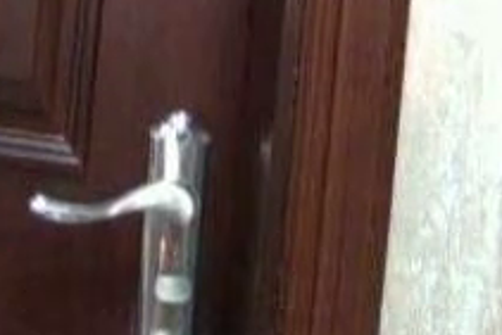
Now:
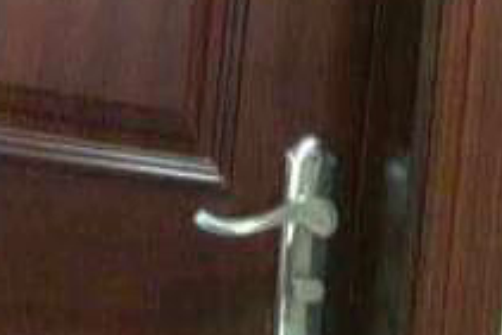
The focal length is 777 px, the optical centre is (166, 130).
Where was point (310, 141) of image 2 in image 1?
[179, 118]
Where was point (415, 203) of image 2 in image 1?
[278, 188]
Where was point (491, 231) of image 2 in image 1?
[365, 215]
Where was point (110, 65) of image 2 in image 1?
out of view
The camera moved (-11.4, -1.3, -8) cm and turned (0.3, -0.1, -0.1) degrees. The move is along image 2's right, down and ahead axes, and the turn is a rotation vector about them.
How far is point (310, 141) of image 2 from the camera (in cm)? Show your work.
Same point in image 1: (179, 118)
Lens distortion: small
Corrected for the turn = (179, 118) rotated by (-0.3, 0.1, 0.1) degrees = (180, 122)
Shift in x = 180 - 310 = -130 px
Pixels from centre = 180 - 166 = 14 px
Depth = (focal length * move right - pixels from centre * move ahead) / shift = (777 * (-11.4) - 14 * (-8)) / (-130) = (-8857.8 - (-112)) / (-130) = -8745.8 / (-130) = 67.3 cm
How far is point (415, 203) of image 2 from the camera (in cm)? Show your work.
Same point in image 1: (278, 188)
Lens distortion: small, but non-square pixels can throw off triangulation
Depth ~ 58.6 cm
